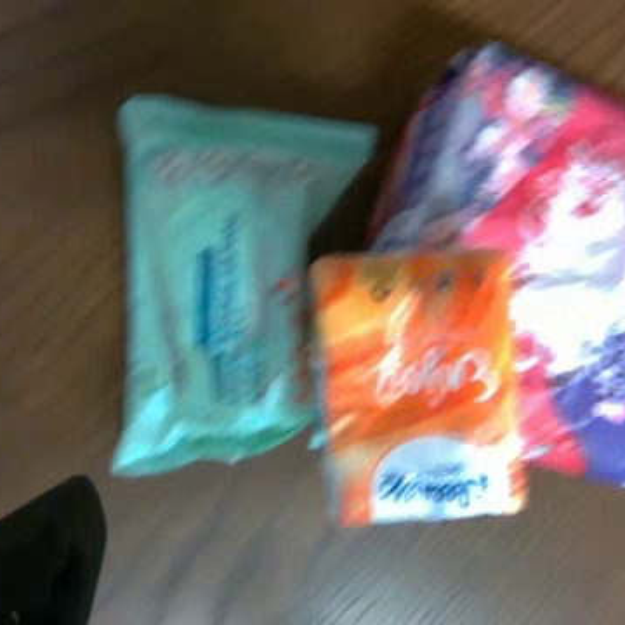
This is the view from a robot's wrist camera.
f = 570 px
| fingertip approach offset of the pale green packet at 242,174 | 11.1 centimetres |
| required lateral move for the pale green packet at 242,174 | Left |
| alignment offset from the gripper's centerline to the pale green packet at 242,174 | Left: 3.8 centimetres, up: 3.6 centimetres |
